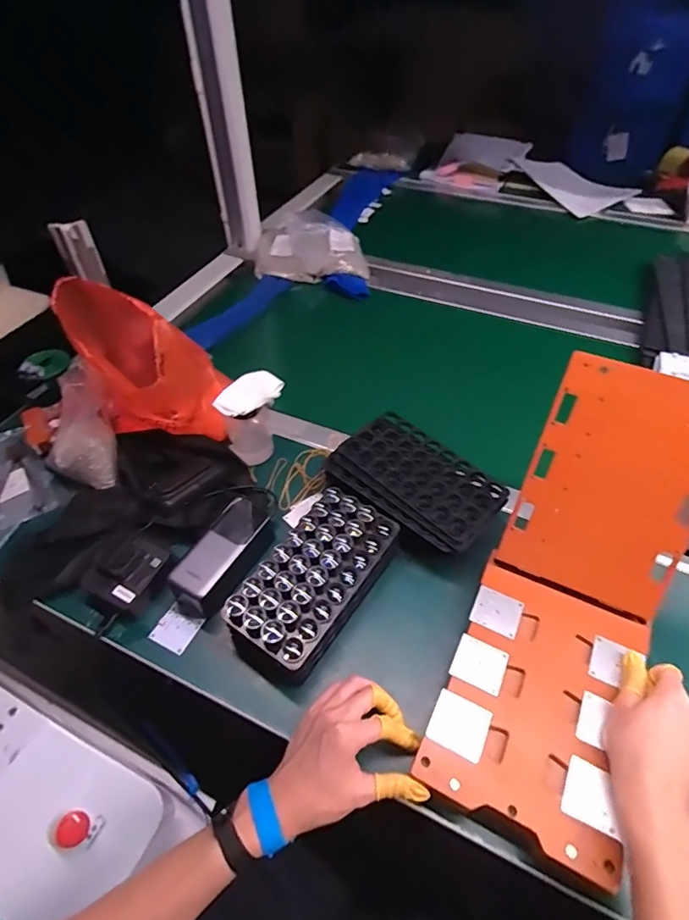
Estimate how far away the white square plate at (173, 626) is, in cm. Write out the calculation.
Endpoints: (176, 602), (152, 641)
Actual size ≈ 5.1 cm
Size in the image = √((176 - 152)² + (641 - 602)²) = 46 px
Focal length ≈ 490 px
Distance = focal length · actual size / size in the image = 490 · 5.1 / 46 = 54.3 cm
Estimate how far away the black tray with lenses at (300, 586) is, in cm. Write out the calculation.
Endpoints: (366, 503), (248, 663)
Actual size ≈ 22.1 cm
Size in the image = √((366 - 248)² + (663 - 503)²) = 199 px
Distance = focal length · actual size / size in the image = 490 · 22.1 / 199 = 54.4 cm
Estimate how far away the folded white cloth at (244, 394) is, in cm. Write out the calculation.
Endpoints: (218, 411), (278, 378)
Actual size ≈ 8.9 cm
Size in the image = √((278 - 218)² + (411 - 378)²) = 68 px
Distance = focal length · actual size / size in the image = 490 · 8.9 / 68 = 64.1 cm
